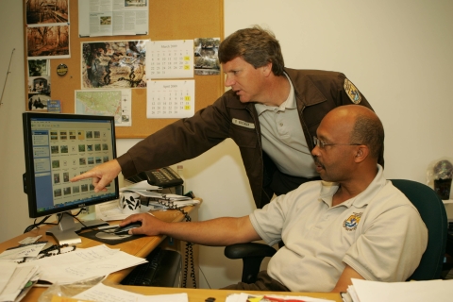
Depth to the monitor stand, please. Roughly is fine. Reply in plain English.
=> Depth: 5ft.
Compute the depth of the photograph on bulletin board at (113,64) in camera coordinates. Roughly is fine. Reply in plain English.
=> 7ft from the camera.
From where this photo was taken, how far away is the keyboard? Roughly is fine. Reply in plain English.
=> About 5ft from the camera.
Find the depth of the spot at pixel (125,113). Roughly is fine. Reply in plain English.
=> The spot at pixel (125,113) sits about 7ft away.
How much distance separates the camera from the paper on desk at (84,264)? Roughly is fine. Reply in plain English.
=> The camera is 4ft from the paper on desk at (84,264).
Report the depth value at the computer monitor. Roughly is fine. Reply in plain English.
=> It's roughly 5ft from the lens.
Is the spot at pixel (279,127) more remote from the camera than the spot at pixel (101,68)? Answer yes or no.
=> no
